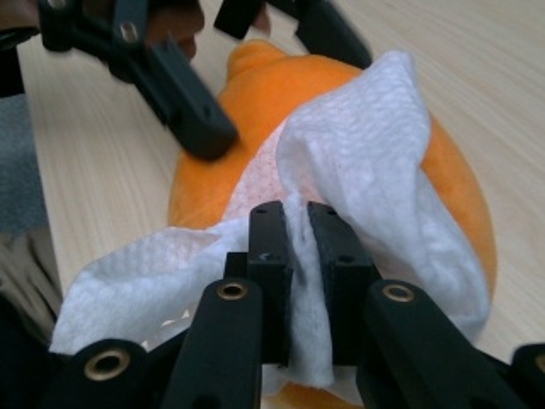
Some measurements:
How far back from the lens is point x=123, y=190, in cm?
Point x=123, y=190 has a depth from the camera of 24.3 cm.
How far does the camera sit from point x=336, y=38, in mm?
Point x=336, y=38 has a depth from the camera of 171 mm.
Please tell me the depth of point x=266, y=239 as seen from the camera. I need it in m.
From the viewpoint of this photo, point x=266, y=239 is 0.084 m away.
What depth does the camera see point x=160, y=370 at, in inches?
The distance between the lens and point x=160, y=370 is 2.5 in.
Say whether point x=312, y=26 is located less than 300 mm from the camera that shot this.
yes
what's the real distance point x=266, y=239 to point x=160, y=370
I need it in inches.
In the real scene, point x=266, y=239 and point x=160, y=370 are separated by 1.4 in, point to point.
